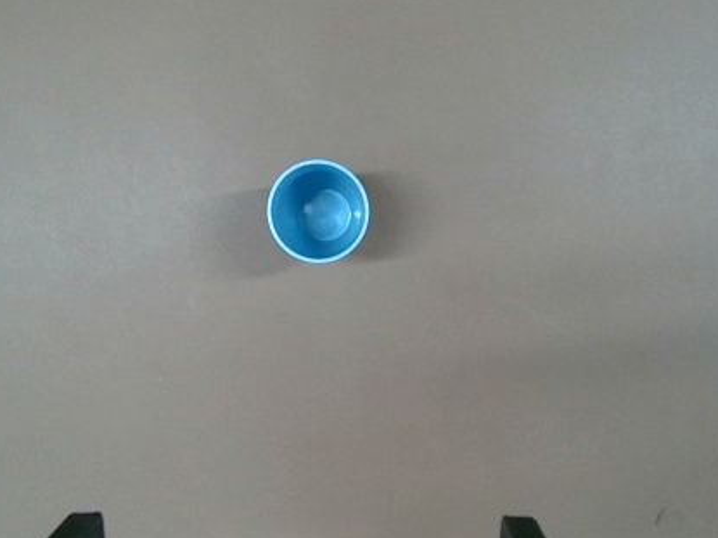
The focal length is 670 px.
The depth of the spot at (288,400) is 624 mm.
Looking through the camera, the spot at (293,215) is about 577 mm away.
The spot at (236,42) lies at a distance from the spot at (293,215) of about 168 mm.
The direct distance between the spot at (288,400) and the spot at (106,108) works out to 314 mm.
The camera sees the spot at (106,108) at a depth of 606 mm.
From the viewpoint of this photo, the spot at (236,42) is 606 mm away.
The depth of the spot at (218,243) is 615 mm.
